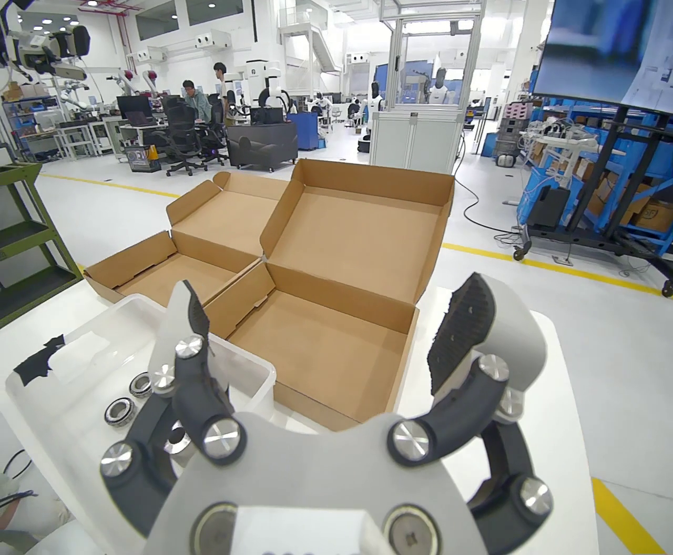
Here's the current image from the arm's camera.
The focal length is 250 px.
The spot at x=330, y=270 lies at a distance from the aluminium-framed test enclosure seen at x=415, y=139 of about 261.0 cm.
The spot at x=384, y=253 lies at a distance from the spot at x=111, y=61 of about 777.5 cm.
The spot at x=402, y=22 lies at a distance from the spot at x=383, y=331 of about 301.6 cm.
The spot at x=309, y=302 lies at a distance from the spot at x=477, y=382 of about 45.3 cm.
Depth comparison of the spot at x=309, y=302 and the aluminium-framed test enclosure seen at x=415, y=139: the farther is the aluminium-framed test enclosure seen at x=415, y=139.
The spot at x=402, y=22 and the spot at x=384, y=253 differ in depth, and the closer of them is the spot at x=384, y=253.
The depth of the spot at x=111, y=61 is 488.0 cm.
